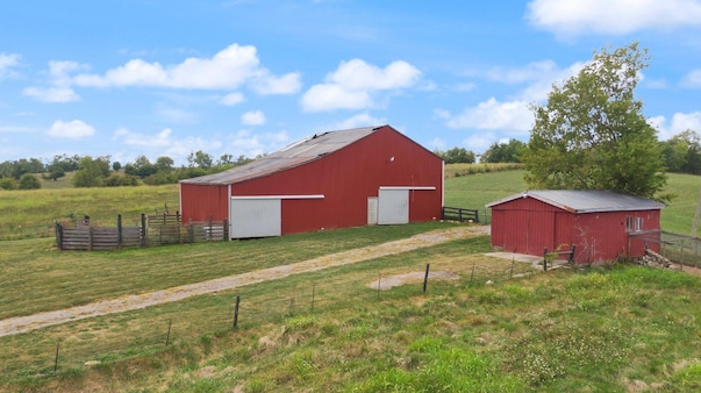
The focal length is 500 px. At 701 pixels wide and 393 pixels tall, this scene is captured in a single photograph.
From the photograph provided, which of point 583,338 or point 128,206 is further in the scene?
point 128,206

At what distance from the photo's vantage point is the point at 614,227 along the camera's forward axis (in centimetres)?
2182

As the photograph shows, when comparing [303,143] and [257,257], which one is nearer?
[257,257]

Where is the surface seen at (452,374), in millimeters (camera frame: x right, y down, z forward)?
(1681, 2933, 8231)

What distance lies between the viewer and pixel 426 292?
48.1 feet

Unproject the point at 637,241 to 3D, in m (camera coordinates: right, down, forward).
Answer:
(13.14, 2.05, 22.74)

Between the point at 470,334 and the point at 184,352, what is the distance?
6065 mm

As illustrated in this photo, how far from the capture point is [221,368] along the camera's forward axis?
9.87 meters

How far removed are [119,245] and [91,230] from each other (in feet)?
4.88

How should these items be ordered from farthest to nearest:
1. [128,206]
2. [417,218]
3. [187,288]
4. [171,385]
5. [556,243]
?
[128,206]
[417,218]
[556,243]
[187,288]
[171,385]

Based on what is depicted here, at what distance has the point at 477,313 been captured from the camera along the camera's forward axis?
496 inches

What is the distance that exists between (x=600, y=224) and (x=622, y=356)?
12800 mm

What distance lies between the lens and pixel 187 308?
45.6 ft

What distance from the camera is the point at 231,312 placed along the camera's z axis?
1324 cm

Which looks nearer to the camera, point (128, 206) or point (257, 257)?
point (257, 257)

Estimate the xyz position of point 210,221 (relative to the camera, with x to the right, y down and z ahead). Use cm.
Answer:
(-757, 136, 2738)

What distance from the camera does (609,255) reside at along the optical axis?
21.6 m

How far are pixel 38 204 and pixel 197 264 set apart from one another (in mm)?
36911

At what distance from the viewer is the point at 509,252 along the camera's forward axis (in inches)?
894

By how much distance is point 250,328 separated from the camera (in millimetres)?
11866

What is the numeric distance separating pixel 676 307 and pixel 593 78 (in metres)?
18.6

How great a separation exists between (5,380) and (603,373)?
35.2ft

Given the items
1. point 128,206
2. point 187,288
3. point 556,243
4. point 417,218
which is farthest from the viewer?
point 128,206
